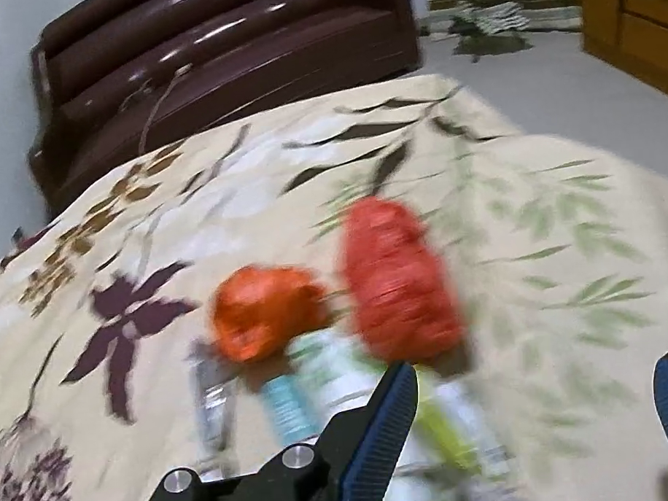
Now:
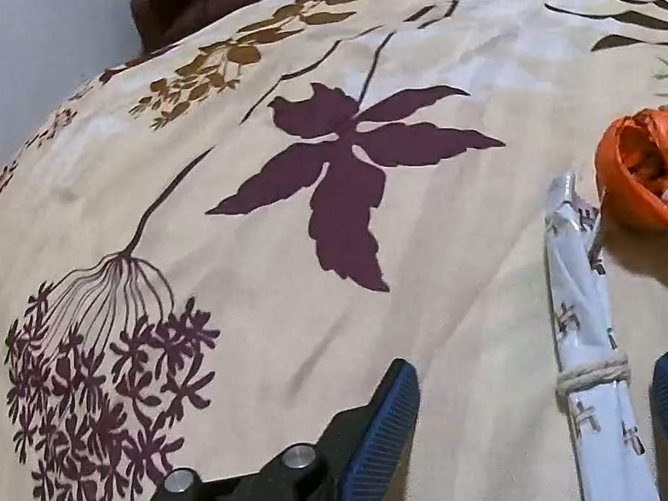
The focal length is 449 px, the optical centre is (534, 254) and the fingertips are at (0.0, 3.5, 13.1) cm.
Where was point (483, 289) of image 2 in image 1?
[174, 416]
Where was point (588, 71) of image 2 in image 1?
[269, 219]
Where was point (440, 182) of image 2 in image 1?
[162, 345]
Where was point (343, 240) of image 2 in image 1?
[120, 392]
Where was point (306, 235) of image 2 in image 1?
[104, 392]
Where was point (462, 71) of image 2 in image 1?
[190, 246]
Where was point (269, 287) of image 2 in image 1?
[89, 428]
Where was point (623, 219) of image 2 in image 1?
[229, 358]
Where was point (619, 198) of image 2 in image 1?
[222, 345]
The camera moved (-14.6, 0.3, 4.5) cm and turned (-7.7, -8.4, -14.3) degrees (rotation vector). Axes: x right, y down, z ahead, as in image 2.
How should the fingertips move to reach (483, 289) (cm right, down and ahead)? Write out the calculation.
In image 1: (174, 416)
Lens distortion: too large to triangulate
Depth by eye: about 14.1 cm
Right of the camera = (x - centre x) * depth / focal length = (483 - 534) * 14.1 / 449 = -1.6 cm
Down from the camera = (y - centre y) * depth / focal length = (289 - 254) * 14.1 / 449 = 1.1 cm
From the fingertips = (right, down, depth) - fingertips = (-1.6, 1.1, 14.1) - (0.0, 3.5, 13.1) = (-1.6, -2.4, 1.0) cm
Is that point where the fingertips would close? no
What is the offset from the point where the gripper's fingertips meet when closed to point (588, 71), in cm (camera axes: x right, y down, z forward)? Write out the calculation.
In image 1: (269, 219)
Lens distortion: too large to triangulate
Depth by eye: about 22.5 cm
Right of the camera: about 2.9 cm
Down from the camera: about -9.8 cm
From the fingertips = (right, down, depth) - fingertips = (2.9, -9.8, 22.5) - (0.0, 3.5, 13.1) = (2.9, -13.3, 9.4) cm
Is that point where the fingertips would close? no
